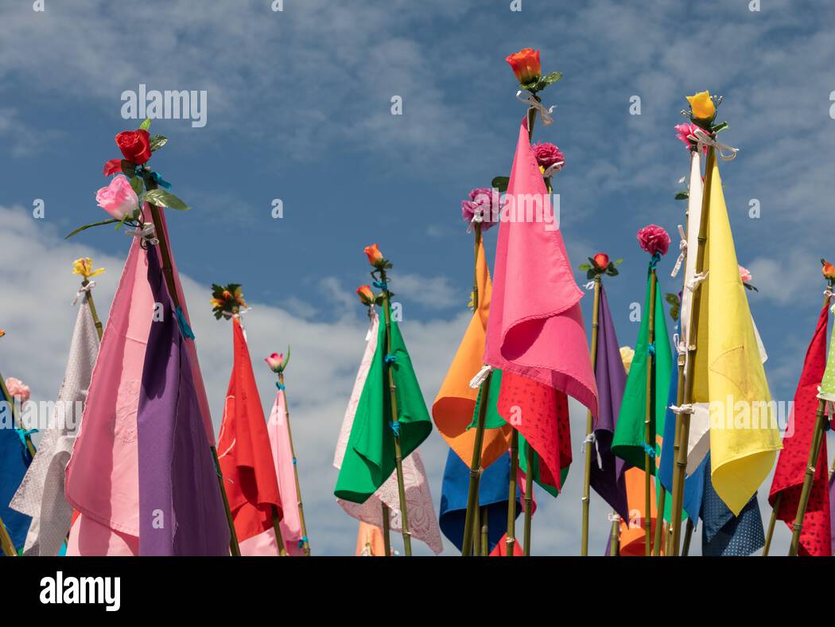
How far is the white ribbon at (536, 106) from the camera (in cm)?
564.1
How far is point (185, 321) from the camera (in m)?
4.977
